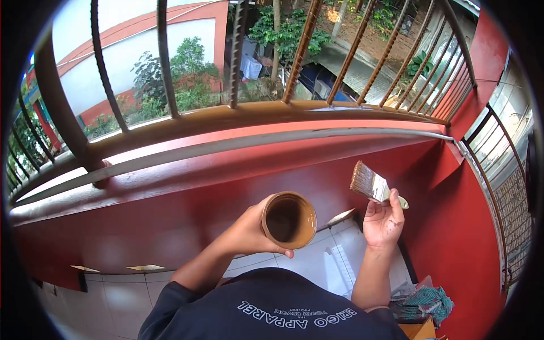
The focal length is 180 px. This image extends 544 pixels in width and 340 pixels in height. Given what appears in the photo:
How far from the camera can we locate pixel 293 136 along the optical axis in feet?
1.117

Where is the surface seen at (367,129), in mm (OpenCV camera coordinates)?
(258, -120, 420)

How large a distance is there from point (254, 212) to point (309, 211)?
0.290ft

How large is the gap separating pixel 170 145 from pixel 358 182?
0.339 metres

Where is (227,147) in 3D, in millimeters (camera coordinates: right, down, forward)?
(-83, -47, 310)

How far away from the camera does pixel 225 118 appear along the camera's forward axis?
0.265 metres

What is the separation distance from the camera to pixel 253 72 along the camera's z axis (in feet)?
20.497

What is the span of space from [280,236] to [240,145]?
18.7 centimetres

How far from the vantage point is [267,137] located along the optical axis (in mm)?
327

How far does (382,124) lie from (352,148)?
0.177 metres

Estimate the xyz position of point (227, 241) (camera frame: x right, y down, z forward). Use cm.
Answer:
(-7.7, 11.4, 27.0)

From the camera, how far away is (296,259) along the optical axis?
1375 mm

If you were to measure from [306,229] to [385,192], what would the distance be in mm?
161

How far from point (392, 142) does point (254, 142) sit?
0.468 meters

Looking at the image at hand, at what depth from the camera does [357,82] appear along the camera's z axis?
495.2cm

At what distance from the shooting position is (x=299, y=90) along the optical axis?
669.3 cm

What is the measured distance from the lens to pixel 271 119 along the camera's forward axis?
11.48 inches

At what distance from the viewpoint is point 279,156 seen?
34.9 cm
